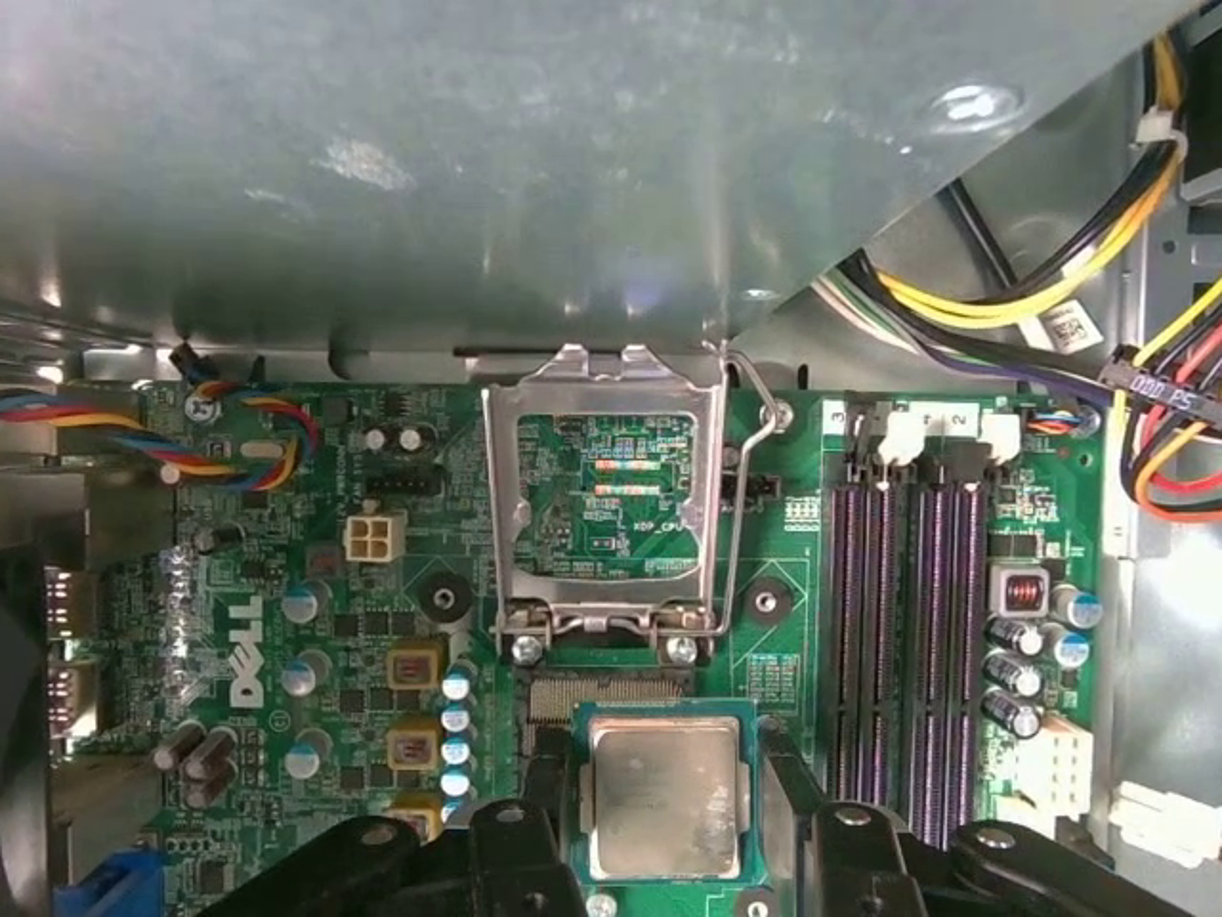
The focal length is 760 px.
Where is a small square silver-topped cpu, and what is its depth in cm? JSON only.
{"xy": [669, 788], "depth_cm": 14.9}
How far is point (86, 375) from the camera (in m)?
0.174
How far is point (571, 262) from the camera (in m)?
0.089
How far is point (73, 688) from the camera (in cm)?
16.8
